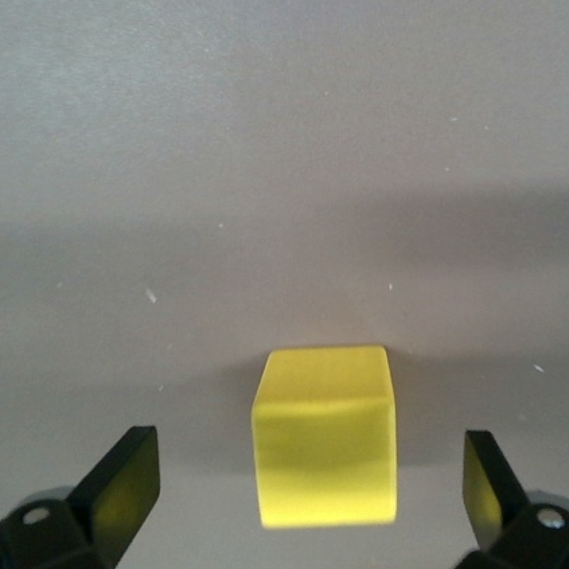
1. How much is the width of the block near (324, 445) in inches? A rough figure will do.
I'd say 2 in.
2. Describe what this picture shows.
A yellow block sits on a plain grey surface with a few pale specks, between the two black fingers of an open gripper.
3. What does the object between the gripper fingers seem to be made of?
It looks like smooth plastic or painted wood, though it's hard to be certain from the photo.
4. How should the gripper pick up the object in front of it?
Keep it centred between the fingers, move in until they are on either side of it, then close gently on its left and right faces.
